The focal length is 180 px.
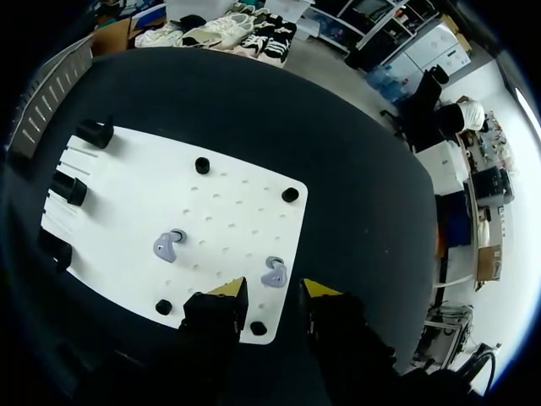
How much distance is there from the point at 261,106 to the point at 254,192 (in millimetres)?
110

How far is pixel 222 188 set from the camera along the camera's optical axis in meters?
0.145

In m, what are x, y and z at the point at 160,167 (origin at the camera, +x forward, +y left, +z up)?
(0.129, 0.099, 0.040)

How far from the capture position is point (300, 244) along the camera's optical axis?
0.168 meters

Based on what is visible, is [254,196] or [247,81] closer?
[254,196]

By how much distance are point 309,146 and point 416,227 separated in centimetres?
24.9

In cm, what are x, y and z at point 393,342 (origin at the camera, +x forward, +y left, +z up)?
(19.5, -20.8, -22.8)

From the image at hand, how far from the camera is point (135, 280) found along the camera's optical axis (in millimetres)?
106

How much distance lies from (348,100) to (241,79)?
1.835m

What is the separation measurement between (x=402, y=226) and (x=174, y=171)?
314 millimetres

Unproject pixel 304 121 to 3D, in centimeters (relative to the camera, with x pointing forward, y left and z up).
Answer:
(20.0, -3.8, 11.4)

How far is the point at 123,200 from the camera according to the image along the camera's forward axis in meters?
0.113

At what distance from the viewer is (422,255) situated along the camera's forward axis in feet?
0.817

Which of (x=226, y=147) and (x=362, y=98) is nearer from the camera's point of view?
(x=226, y=147)

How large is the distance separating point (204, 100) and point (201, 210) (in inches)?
5.08

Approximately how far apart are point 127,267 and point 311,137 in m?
0.234

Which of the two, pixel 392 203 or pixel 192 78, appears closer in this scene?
pixel 192 78

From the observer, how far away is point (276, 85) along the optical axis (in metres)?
0.200

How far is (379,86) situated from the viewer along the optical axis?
68.54 inches

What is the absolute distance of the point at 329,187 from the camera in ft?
0.629

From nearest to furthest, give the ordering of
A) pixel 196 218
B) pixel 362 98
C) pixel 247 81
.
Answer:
pixel 196 218
pixel 247 81
pixel 362 98

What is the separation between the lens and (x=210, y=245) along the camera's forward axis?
13.4 cm

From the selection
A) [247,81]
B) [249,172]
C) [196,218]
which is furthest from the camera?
[247,81]
